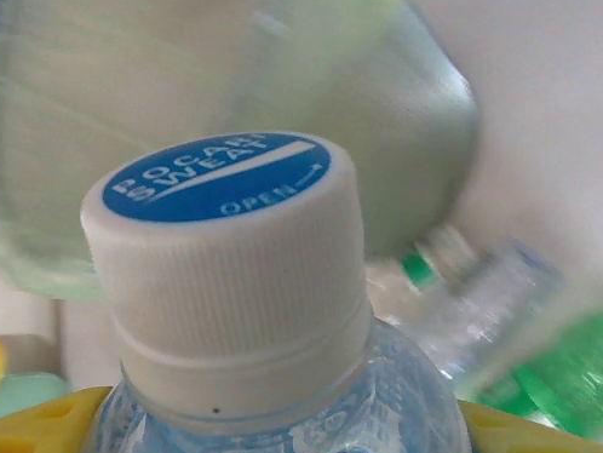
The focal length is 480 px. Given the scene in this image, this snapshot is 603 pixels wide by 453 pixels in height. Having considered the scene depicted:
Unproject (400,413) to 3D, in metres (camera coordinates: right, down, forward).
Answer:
(0.015, 0.028, 0.070)

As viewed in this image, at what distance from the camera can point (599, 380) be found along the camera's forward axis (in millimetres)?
279

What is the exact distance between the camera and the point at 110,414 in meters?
0.074

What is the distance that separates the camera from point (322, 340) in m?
0.067

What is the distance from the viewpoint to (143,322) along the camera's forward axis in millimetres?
63

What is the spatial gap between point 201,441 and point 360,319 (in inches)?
1.16

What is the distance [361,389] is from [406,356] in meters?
0.013

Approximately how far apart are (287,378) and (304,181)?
0.027m

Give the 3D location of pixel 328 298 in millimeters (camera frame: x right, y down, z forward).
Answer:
(4, 10, 67)

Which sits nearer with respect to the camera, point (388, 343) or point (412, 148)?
point (388, 343)

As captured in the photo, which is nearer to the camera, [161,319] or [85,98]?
[161,319]

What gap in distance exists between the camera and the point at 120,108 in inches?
14.65

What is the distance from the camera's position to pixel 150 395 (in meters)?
0.068

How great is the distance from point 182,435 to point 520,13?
0.426 m

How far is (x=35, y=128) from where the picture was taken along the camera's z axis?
323mm

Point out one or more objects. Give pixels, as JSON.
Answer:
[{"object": "clear Pocari Sweat bottle", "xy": [225, 261]}]

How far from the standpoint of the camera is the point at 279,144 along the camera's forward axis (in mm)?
82

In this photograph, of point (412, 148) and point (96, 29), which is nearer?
point (412, 148)
